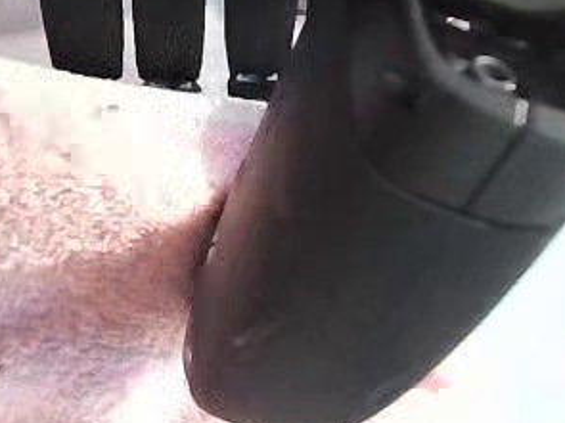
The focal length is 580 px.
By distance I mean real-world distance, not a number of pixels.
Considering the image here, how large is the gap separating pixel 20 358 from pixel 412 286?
73mm

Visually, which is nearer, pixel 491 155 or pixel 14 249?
pixel 491 155

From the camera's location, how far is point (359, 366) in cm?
7.7

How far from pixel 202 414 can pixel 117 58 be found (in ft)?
0.233

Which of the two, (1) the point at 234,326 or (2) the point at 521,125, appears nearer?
(2) the point at 521,125

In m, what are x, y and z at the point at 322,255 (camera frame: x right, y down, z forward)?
(0.004, 0.005, 0.067)

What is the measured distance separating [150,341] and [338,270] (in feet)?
0.163

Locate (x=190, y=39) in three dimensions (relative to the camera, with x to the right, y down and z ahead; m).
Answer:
(-0.019, -0.035, 0.113)

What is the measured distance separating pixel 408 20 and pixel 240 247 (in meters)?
0.039

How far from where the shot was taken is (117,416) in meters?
0.106

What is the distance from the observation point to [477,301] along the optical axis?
0.067 metres

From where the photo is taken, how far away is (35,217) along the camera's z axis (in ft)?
0.297

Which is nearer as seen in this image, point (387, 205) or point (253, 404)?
point (387, 205)

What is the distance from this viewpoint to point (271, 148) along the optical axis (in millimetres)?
70

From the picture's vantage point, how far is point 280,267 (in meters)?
0.072

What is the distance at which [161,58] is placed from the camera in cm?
11.5

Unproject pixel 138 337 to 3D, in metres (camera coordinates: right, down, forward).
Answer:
(-0.025, 0.022, 0.103)

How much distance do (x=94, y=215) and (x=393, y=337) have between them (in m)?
0.049

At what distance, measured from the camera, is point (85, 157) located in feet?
0.299

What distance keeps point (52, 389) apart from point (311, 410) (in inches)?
1.88

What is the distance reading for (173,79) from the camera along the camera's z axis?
12.2 centimetres
